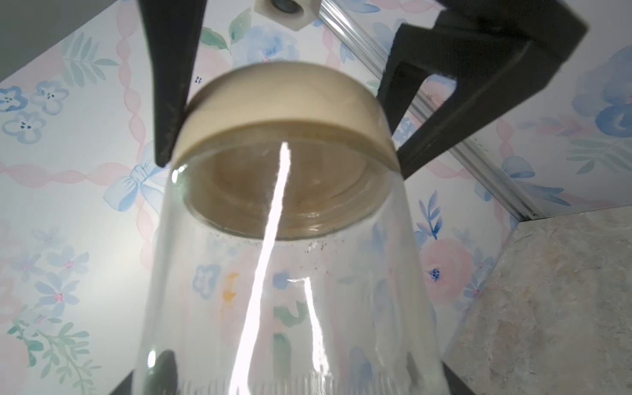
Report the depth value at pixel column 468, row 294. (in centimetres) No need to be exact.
64
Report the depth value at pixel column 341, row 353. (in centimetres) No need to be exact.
7
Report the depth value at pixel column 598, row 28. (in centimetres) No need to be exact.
42
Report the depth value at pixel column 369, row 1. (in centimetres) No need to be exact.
61
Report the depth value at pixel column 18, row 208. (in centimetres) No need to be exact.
46
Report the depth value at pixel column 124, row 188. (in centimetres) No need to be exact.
51
